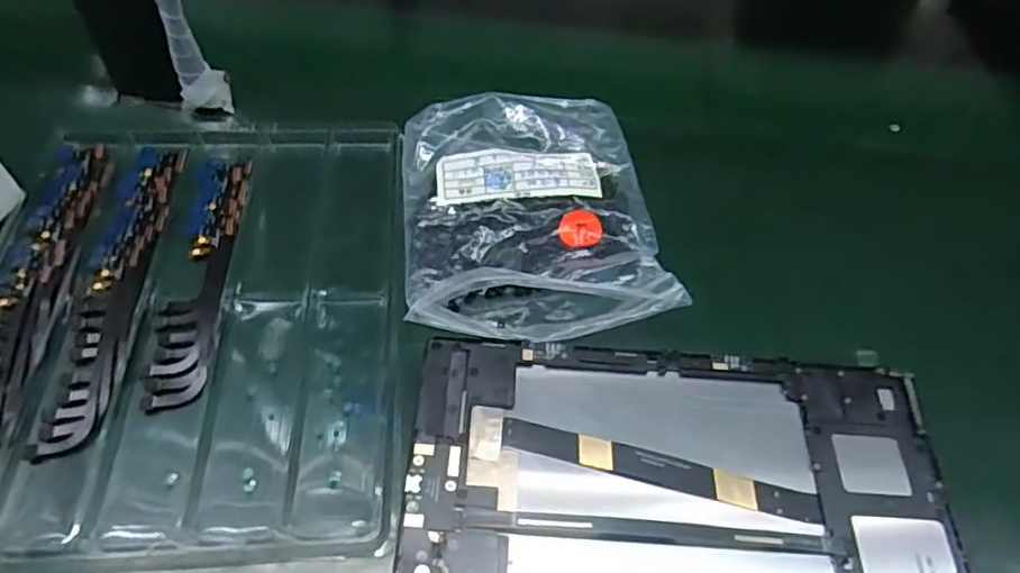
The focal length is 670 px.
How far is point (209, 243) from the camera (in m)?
0.362
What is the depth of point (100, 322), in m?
0.353
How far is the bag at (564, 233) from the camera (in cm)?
38.8
